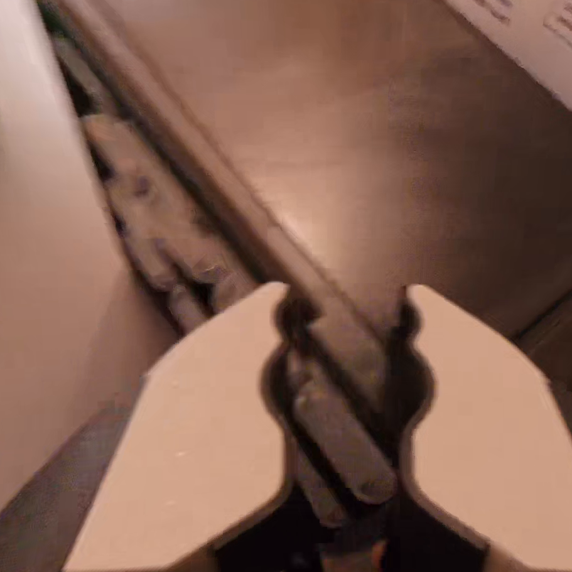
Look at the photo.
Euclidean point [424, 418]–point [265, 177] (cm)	11
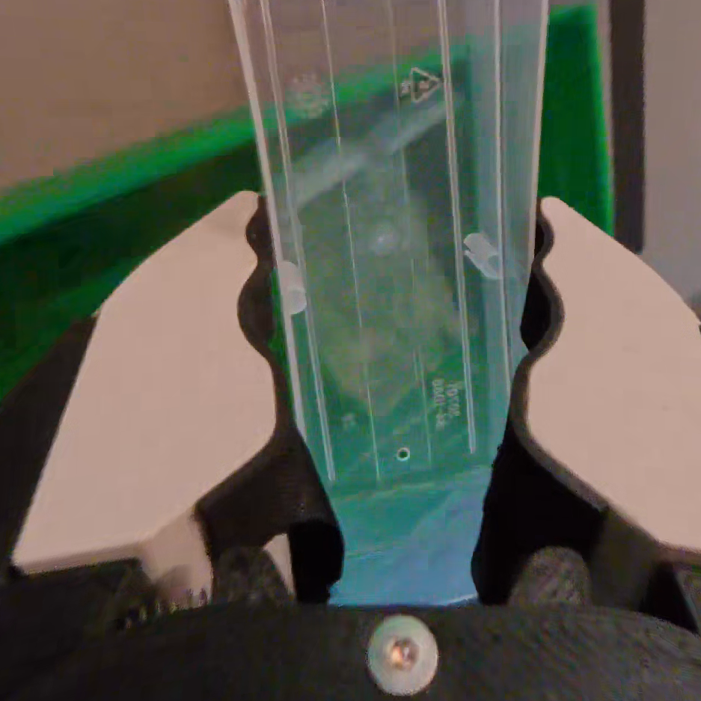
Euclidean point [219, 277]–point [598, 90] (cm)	24
